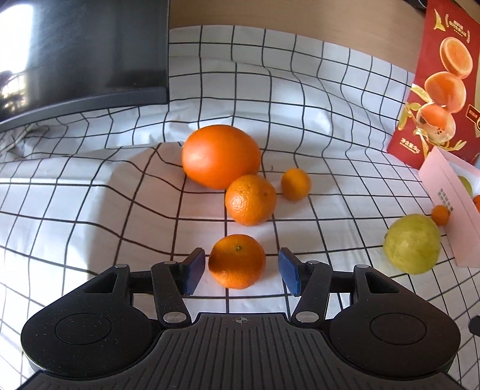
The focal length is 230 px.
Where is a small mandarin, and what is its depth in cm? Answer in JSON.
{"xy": [237, 261], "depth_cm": 15.0}
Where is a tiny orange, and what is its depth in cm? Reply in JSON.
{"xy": [295, 184], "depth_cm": 22.6}
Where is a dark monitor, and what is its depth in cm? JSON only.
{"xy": [80, 51], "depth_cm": 15.0}
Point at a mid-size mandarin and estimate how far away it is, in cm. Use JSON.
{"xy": [250, 199], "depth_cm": 18.9}
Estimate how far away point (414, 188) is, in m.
0.286
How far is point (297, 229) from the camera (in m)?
0.216
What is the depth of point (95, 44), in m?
0.149
